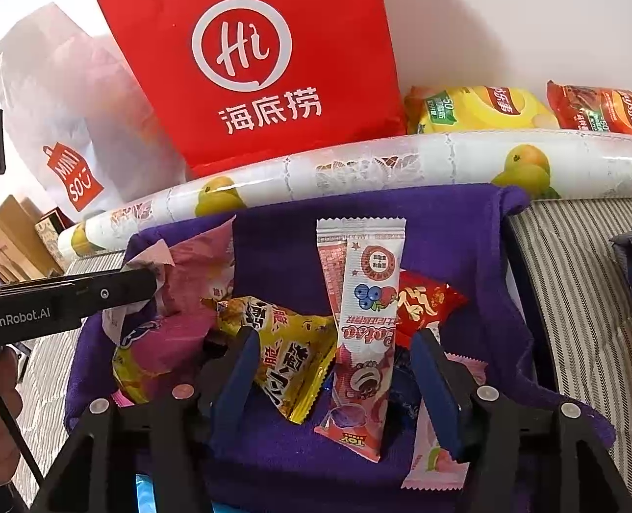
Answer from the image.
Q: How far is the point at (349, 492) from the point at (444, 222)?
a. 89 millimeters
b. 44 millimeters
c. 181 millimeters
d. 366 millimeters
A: c
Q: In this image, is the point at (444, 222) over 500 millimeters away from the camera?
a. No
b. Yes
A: a
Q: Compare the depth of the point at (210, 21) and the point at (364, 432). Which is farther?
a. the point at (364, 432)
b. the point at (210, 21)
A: b
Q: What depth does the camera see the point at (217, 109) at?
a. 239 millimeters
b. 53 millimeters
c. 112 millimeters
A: a
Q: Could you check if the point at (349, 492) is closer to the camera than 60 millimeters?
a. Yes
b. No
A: b
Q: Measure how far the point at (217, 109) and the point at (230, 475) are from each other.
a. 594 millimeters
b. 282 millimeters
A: b
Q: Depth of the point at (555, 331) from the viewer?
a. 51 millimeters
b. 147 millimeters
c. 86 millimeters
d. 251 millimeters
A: b
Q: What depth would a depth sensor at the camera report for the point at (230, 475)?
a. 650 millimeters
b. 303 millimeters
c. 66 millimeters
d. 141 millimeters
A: d
